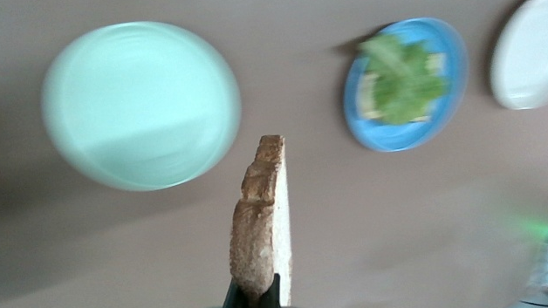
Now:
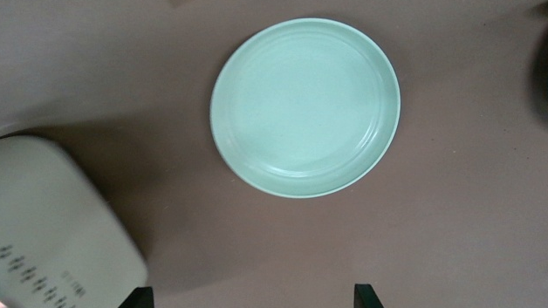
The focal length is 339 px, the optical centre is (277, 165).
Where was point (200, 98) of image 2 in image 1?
[36, 85]
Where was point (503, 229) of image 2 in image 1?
[325, 227]
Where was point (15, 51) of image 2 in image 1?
out of view
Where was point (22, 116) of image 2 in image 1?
out of view
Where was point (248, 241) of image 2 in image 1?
[88, 238]
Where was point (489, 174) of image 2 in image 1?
[310, 177]
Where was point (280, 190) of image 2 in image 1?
[121, 183]
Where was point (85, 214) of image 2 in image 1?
out of view
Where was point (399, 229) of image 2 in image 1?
hidden
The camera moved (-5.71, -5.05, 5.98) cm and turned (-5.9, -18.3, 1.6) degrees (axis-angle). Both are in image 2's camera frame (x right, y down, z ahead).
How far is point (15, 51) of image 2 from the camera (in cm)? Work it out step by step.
Match in image 1: out of view, so can't triangulate
Depth by eye ≈ 32.5 cm
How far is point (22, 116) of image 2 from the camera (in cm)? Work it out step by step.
Match in image 1: out of view, so can't triangulate
Depth by eye ≈ 35.6 cm
